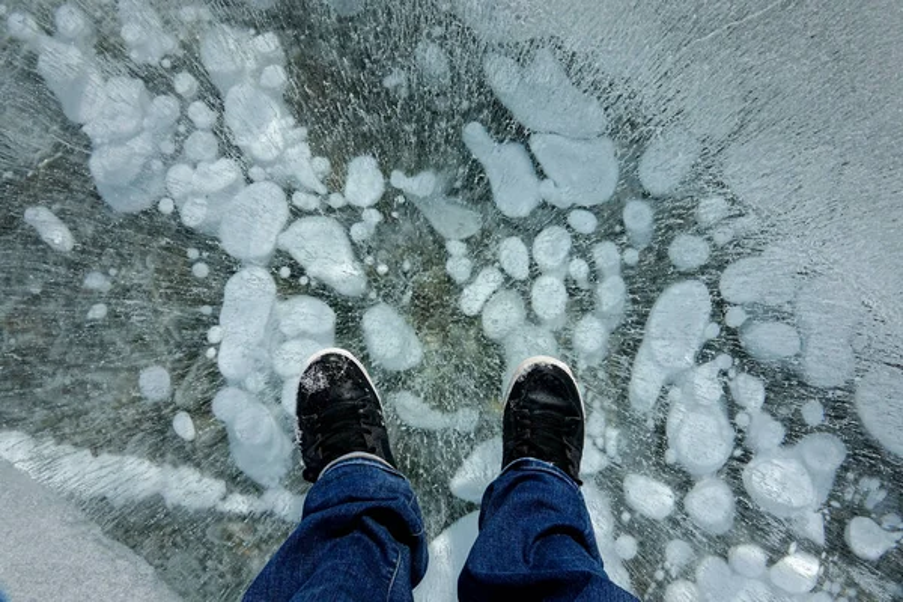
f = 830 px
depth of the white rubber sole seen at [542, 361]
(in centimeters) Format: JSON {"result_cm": 118.5}
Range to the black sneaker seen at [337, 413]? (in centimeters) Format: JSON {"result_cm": 115.9}
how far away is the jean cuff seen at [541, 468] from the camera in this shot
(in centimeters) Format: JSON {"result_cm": 112.3}
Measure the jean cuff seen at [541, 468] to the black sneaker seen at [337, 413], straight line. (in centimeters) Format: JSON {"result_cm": 29.1}
